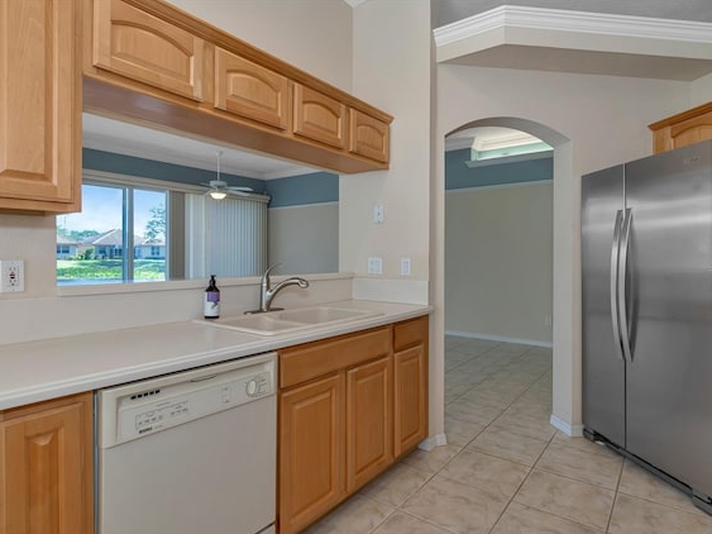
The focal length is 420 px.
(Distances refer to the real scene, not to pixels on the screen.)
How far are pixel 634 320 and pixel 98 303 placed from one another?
2.76m

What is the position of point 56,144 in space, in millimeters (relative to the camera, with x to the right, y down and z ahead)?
(-941, -383, 1295)

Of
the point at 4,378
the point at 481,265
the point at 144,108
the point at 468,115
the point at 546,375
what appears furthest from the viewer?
the point at 481,265

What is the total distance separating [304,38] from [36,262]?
6.85 ft

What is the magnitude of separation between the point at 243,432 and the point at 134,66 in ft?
4.47

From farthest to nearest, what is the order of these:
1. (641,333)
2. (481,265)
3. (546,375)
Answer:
1. (481,265)
2. (546,375)
3. (641,333)

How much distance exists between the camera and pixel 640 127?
9.96ft

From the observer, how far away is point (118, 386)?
1.17 meters

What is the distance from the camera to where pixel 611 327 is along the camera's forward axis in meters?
2.62

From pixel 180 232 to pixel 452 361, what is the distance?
428 centimetres

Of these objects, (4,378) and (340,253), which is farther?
(340,253)

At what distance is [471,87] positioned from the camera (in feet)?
9.45

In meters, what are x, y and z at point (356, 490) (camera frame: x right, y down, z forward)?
(0.00, 1.09, 2.05)

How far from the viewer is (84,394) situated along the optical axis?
111 cm

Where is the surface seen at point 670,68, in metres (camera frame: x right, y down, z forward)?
(2.13, -1.34, 2.88)

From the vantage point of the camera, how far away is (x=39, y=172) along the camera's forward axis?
1268 mm

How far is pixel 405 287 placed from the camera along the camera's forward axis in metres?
2.78

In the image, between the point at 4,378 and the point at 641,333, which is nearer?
the point at 4,378

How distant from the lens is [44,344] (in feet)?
4.75

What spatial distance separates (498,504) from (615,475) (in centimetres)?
81

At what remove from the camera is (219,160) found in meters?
6.37

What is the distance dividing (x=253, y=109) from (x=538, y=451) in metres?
2.65

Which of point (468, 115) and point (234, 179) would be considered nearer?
point (468, 115)
